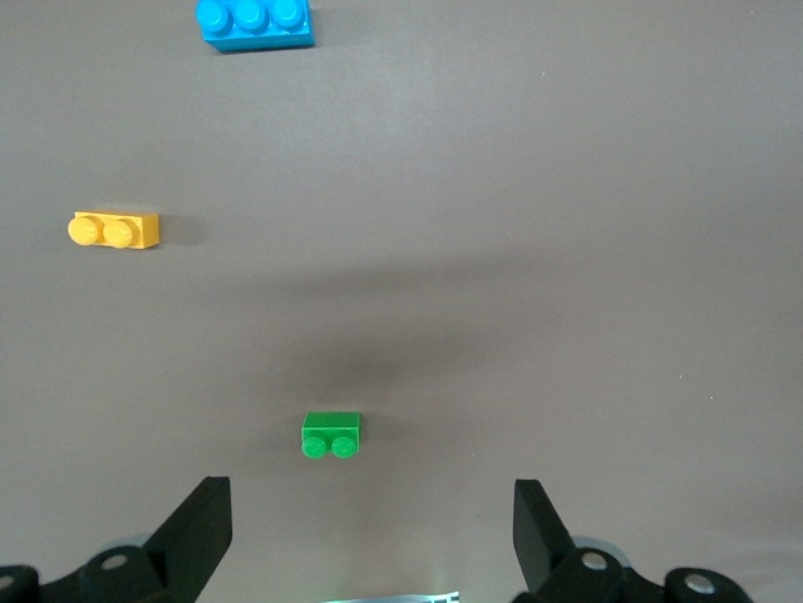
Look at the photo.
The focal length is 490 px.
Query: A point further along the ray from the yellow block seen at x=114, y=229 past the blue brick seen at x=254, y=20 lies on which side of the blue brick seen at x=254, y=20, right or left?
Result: right
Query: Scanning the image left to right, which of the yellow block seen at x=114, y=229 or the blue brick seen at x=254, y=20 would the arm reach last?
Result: the blue brick
